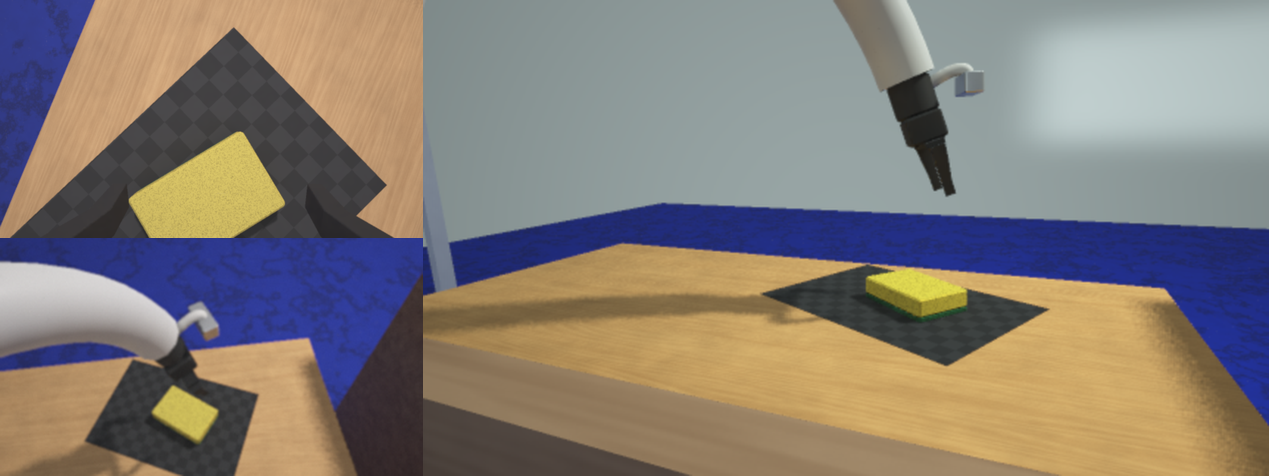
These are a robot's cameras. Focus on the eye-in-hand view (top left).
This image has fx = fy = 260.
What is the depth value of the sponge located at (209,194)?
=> Maybe 223 mm.
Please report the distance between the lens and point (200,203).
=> That's 222 mm.
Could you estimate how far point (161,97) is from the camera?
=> The depth is 253 mm.
